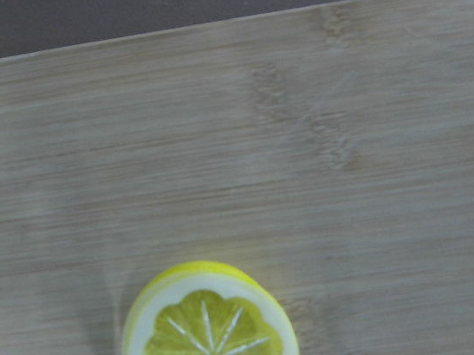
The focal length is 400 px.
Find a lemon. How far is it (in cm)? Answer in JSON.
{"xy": [202, 307], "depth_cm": 15.1}
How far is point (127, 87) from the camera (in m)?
0.17
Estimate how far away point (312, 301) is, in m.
0.17
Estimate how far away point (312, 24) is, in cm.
16.6
